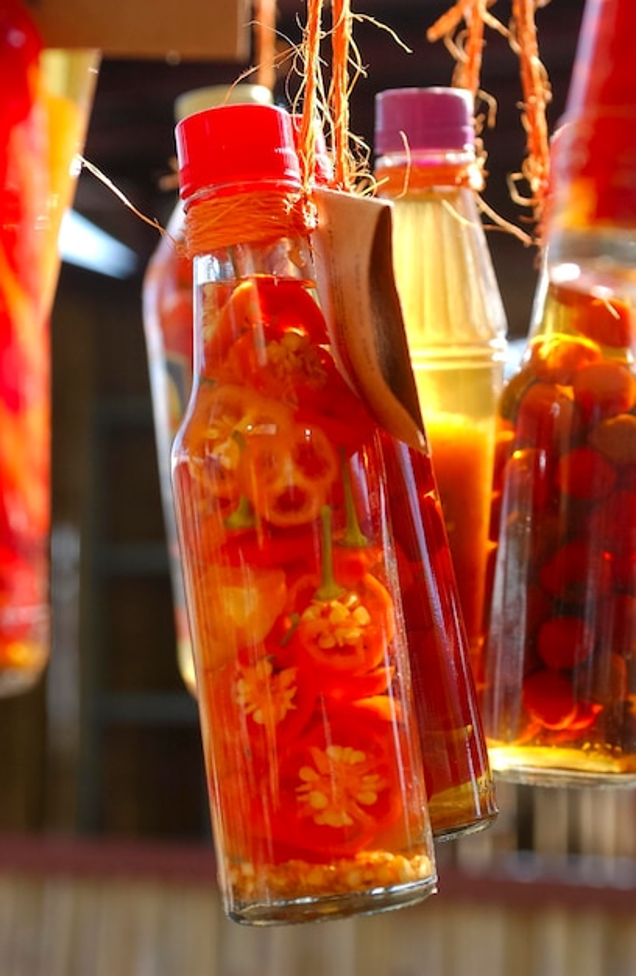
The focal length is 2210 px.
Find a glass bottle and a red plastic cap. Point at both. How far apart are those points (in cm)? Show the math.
Glass bottle: pixel (286, 562), depth ≈ 49.2 cm
Red plastic cap: pixel (236, 148), depth ≈ 49.4 cm
Gap across the image ≈ 9.3 cm
Depth gap = 49.4 − 49.2 = 0.2 cm
Total distance = √(gap across the image² + depth gap²) = √(9.3² + 0.2²) = 9.3 cm
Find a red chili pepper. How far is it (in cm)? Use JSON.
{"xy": [345, 622], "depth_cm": 49.0}
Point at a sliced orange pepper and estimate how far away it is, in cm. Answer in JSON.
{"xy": [289, 474], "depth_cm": 49.2}
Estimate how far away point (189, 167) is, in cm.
50.3
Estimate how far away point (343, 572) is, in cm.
49.4
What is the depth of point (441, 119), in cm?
56.6
